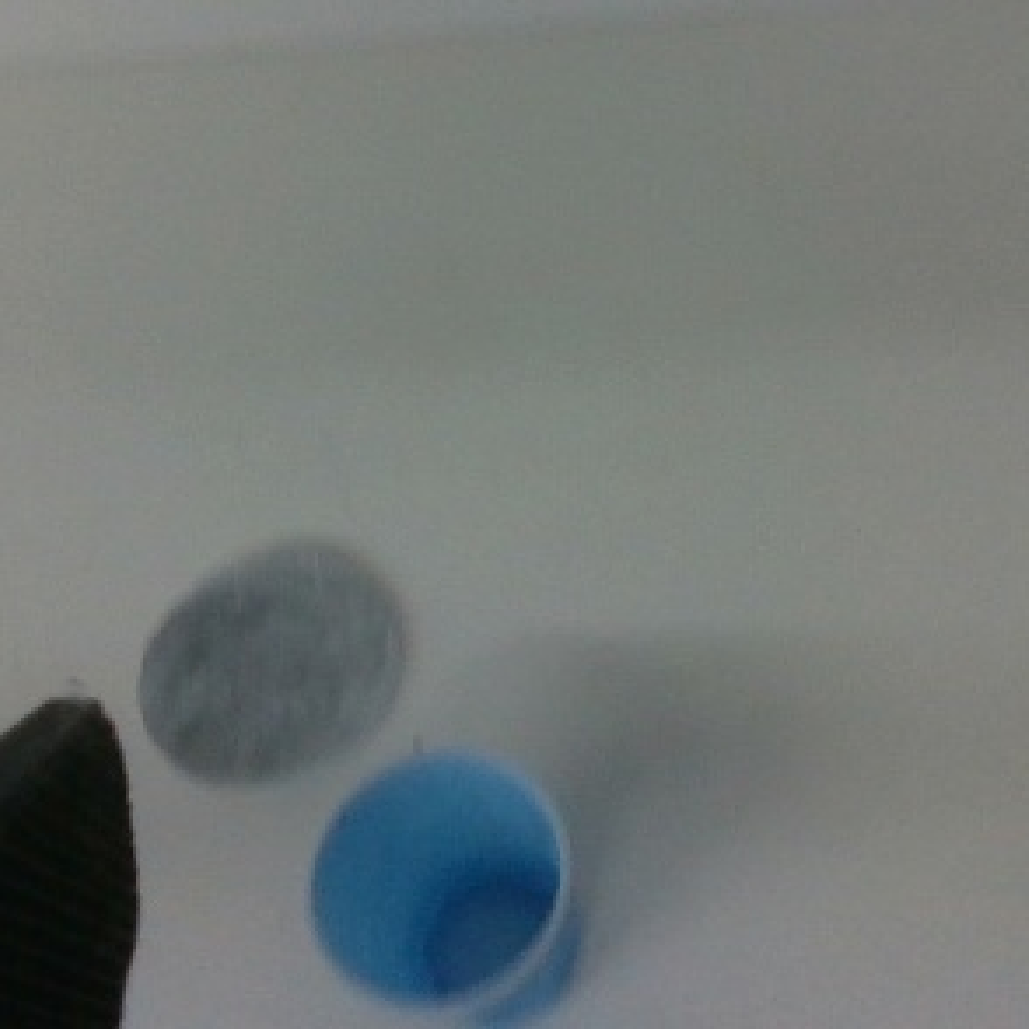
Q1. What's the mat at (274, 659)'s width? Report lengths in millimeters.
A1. 94 mm

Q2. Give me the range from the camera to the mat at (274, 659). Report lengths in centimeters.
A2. 54.0 cm

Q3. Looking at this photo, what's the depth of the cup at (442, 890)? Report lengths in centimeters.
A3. 46.5 cm

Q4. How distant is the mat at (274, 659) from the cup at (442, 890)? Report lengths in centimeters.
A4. 11.1 cm

